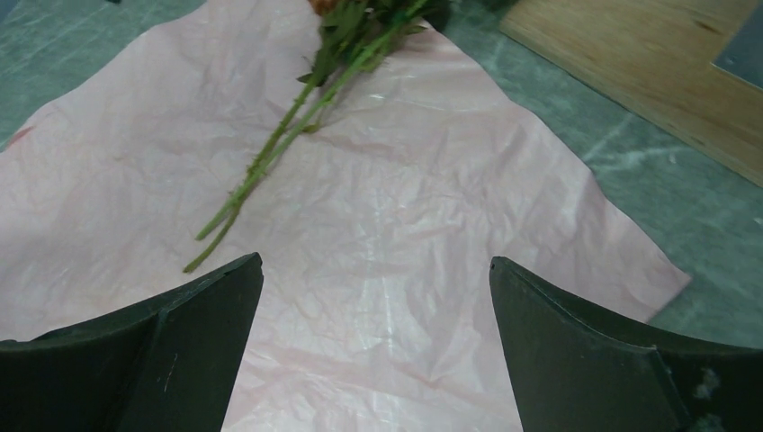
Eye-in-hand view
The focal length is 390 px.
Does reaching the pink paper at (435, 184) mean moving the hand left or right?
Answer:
right
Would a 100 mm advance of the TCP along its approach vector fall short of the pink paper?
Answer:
Yes
